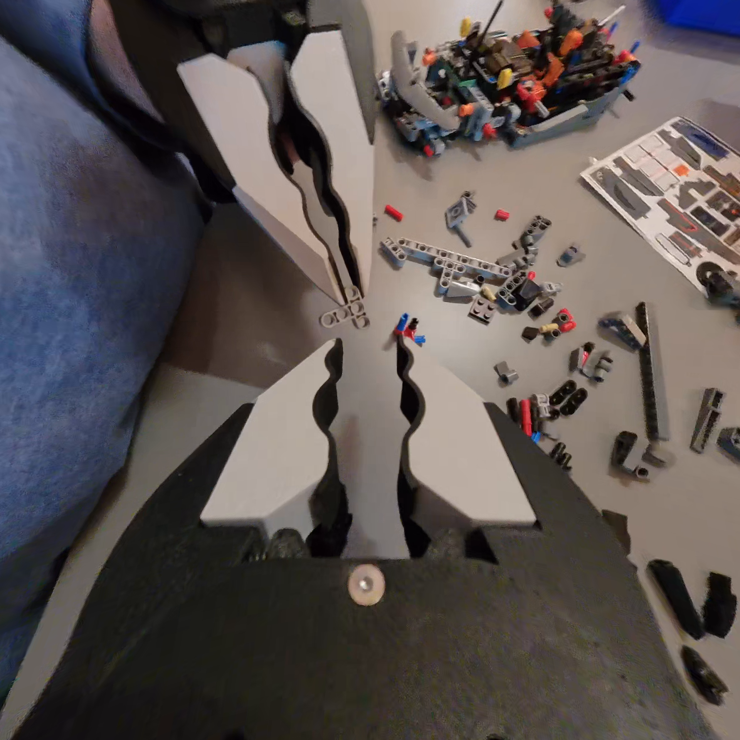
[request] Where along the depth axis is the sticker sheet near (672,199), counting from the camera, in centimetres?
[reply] 27.2 centimetres.
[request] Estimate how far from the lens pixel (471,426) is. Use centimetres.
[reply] 8.5 centimetres.
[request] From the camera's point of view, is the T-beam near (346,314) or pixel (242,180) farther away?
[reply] The T-beam near (346,314).
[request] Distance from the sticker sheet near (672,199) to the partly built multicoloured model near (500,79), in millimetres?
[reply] 183 millimetres.
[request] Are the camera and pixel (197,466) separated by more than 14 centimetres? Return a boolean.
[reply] False
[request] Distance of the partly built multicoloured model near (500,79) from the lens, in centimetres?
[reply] 24.3 centimetres.
